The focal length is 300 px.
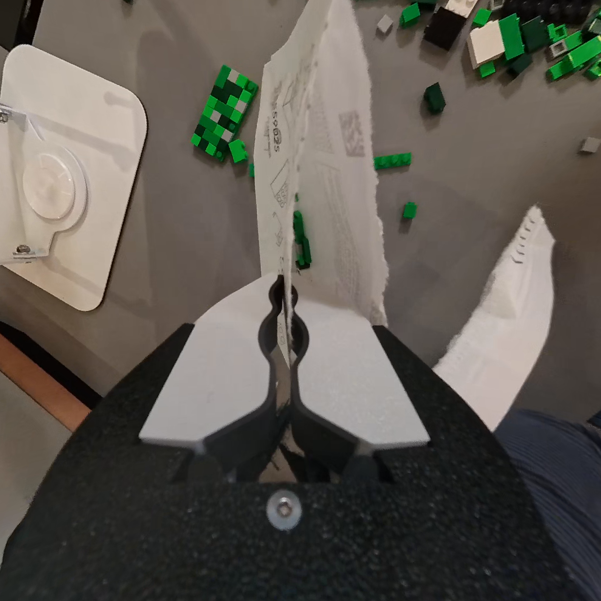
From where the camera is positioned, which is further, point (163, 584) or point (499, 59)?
point (499, 59)

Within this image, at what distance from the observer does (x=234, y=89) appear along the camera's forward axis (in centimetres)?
24.0

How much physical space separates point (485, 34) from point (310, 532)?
0.28 m

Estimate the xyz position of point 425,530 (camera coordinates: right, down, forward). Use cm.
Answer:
(1.9, 3.6, 4.9)

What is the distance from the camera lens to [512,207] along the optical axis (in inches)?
8.99

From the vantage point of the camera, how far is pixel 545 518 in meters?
0.20

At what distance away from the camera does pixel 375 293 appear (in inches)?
4.04

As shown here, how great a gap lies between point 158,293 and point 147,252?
42mm

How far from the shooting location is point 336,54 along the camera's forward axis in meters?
0.08

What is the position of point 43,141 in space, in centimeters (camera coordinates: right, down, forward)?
(-25.3, -15.6, 27.9)

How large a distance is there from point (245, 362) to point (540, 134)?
0.837 ft

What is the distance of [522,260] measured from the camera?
0.15 metres

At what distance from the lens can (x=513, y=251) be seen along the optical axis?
15.0 centimetres

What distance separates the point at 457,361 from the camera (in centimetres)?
13.9

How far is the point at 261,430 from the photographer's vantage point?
0.07 metres

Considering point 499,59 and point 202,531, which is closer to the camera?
point 202,531

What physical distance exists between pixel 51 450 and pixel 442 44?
505 mm

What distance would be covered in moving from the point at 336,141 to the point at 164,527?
9.5cm

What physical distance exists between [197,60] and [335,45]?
23.5cm

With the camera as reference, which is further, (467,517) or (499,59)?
(499,59)

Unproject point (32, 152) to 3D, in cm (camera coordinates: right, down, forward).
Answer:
(-26.9, -14.8, 28.5)
